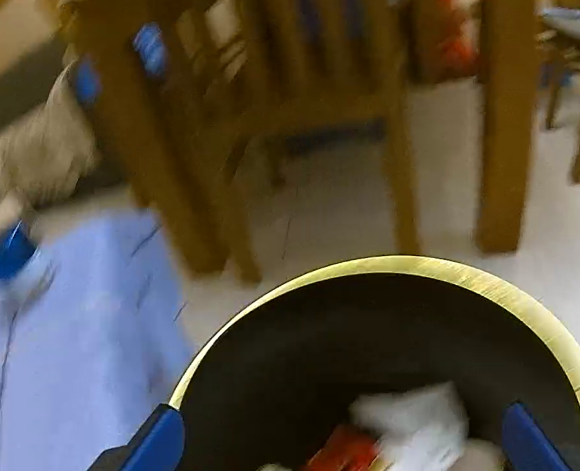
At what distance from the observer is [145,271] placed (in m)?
0.38

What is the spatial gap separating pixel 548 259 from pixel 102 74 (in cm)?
100.4

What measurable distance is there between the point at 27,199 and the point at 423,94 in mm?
1915

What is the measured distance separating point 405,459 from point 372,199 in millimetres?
849

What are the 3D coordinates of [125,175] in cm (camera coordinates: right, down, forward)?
(-69.4, -26.6, 156.1)

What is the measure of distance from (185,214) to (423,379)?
675mm

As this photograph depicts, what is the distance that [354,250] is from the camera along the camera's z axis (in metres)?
0.92

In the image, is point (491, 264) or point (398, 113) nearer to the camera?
point (398, 113)

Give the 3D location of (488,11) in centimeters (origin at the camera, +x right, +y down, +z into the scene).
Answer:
(30.0, -37.9, 50.9)

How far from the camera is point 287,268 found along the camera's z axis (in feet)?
3.06

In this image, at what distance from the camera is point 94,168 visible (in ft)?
5.02

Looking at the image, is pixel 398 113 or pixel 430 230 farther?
pixel 430 230

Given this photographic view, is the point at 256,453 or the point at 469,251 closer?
the point at 256,453

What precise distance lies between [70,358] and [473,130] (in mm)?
1388

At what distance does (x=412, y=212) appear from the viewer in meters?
0.72

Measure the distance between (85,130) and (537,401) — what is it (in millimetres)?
1666

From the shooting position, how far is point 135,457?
77 millimetres

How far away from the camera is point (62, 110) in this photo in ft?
4.46

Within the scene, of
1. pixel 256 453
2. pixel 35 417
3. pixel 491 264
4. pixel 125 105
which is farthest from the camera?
pixel 491 264

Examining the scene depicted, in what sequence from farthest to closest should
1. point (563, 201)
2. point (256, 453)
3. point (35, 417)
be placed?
point (563, 201)
point (256, 453)
point (35, 417)

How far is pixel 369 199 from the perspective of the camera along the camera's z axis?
1066mm

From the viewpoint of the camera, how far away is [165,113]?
77.3cm

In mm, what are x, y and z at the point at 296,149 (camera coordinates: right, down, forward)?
(19, -303, 1376)
